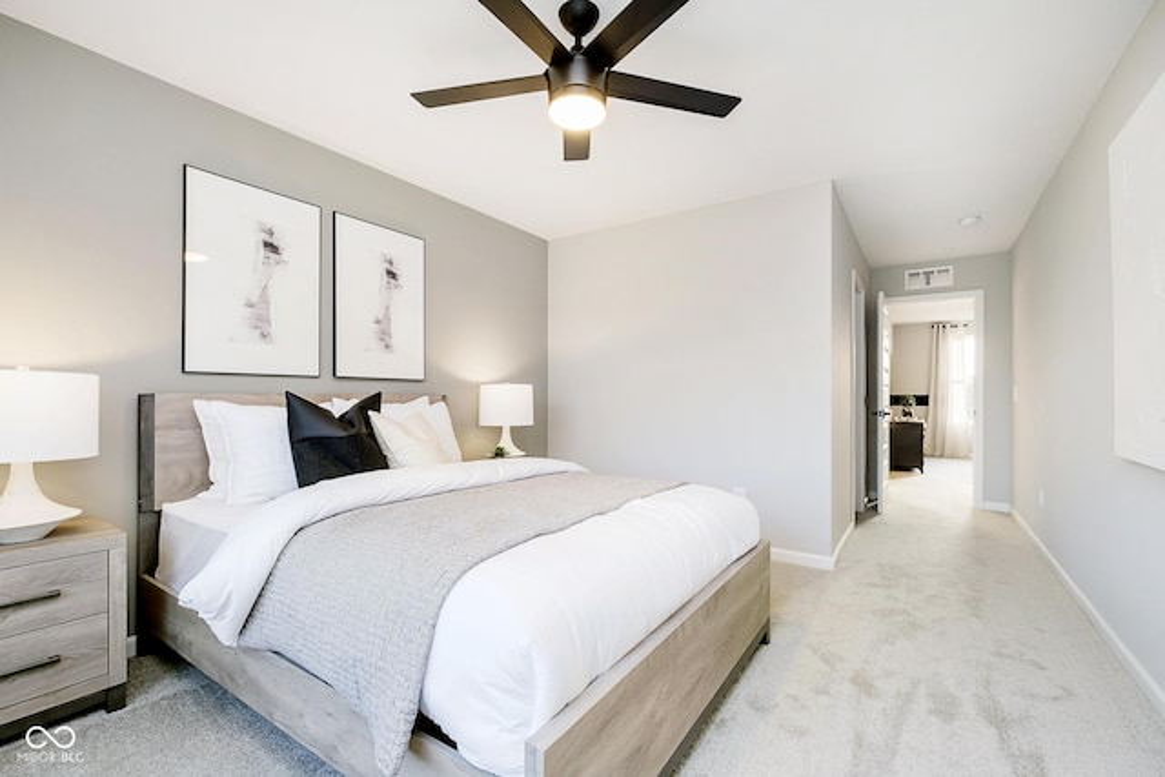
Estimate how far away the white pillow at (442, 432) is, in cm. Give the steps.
Opposite edges: (431, 403), (462, 460)
Real span ≈ 38.1 cm
Span in the image = √((462 - 431)² + (460 - 403)²) = 65 px
Focal length ≈ 540 px
Depth = focal length × real span / span in the image = 540 × 38.1 / 65 = 316.5 cm
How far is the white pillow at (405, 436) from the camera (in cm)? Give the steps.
Opposite edges: (369, 412), (451, 461)
Real span ≈ 45.3 cm
Span in the image = √((451 - 369)² + (461 - 412)²) = 96 px
Depth = focal length × real span / span in the image = 540 × 45.3 / 96 = 254.8 cm
